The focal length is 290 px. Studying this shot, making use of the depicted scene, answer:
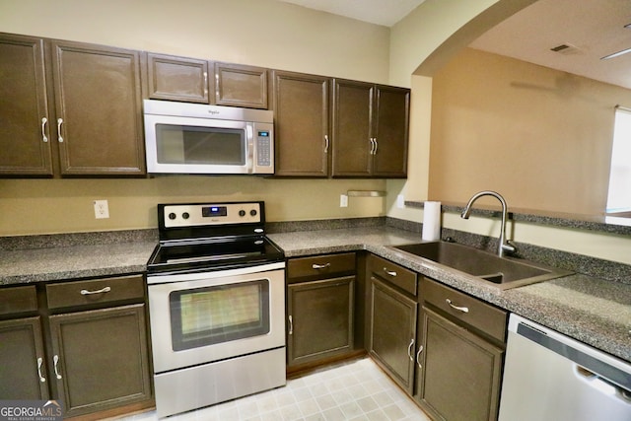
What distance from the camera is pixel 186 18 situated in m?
1.98

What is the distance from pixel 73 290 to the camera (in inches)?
55.8

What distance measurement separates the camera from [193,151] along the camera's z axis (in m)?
1.75

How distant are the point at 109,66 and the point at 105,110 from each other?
25 cm

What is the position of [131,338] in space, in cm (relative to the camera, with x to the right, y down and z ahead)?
(-98, 68, 154)

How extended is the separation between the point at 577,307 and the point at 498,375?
0.39 meters

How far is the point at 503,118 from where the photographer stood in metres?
3.17

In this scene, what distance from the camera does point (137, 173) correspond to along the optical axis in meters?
1.73

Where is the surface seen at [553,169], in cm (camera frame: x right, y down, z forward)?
(304, -53, 369)

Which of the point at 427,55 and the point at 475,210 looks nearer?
the point at 475,210

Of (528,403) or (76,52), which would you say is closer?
(528,403)

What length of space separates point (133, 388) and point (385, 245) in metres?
1.66

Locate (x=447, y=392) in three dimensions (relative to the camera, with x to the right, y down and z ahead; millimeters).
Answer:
(649, 899, 1424)

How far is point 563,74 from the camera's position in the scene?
364 cm

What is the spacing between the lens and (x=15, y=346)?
139 cm

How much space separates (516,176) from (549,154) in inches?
28.5

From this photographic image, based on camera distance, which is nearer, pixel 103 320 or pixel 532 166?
pixel 103 320

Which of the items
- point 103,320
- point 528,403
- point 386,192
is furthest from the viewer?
point 386,192

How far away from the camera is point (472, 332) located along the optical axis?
1.27 m

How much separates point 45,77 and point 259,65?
1.27 meters

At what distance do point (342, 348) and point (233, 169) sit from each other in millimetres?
1450

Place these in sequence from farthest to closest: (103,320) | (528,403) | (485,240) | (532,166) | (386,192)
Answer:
(532,166) > (386,192) > (485,240) > (103,320) > (528,403)

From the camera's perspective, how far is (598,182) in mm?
4262
